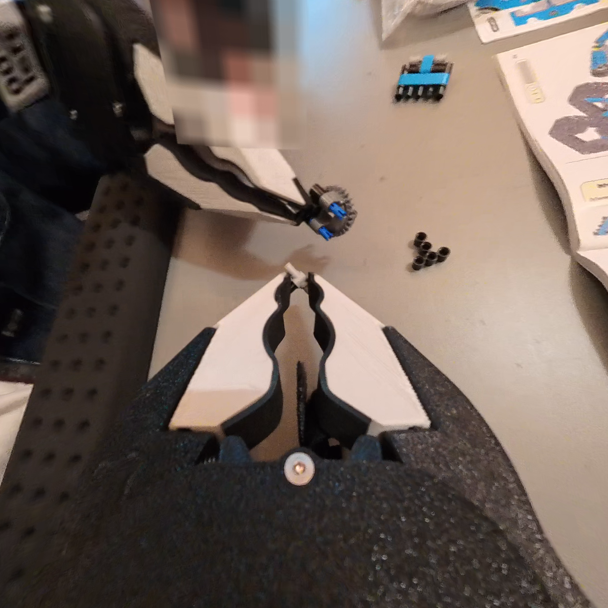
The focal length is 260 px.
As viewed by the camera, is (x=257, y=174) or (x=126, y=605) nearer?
(x=126, y=605)

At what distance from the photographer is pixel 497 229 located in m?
0.174

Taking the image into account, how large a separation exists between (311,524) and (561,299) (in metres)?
0.188

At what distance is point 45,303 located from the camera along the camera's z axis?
24.6 cm

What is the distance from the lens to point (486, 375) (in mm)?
151

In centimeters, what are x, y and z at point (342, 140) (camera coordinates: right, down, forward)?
(3.4, -14.5, 23.0)

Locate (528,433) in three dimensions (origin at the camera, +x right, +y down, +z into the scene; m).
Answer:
(0.118, 0.068, 0.138)

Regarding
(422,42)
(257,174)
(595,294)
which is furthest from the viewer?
(422,42)

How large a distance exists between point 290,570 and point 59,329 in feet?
0.887

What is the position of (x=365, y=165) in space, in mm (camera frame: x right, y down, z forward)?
(51, -116, 216)

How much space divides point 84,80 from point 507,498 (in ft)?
0.774

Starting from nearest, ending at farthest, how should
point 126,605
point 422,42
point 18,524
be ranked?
point 126,605
point 18,524
point 422,42

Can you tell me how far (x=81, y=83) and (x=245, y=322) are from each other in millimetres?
163

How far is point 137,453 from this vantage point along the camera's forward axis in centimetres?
5.8

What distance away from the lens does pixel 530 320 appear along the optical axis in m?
0.153

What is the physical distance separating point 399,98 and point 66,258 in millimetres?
353

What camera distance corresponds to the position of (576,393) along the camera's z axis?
0.138 meters

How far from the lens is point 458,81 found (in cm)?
21.8

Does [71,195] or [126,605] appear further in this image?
[71,195]

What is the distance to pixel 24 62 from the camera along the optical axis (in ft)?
0.429

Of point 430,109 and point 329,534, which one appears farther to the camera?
point 430,109

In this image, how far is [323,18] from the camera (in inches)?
11.48

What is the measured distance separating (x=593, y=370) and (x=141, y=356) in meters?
0.288
